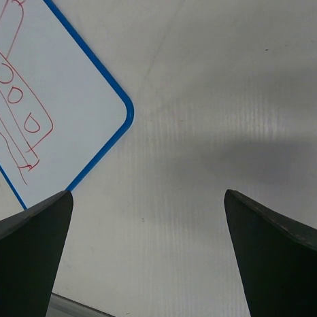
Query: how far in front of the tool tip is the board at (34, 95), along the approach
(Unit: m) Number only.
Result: 0.179
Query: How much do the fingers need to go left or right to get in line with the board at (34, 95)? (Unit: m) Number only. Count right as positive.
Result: -0.134
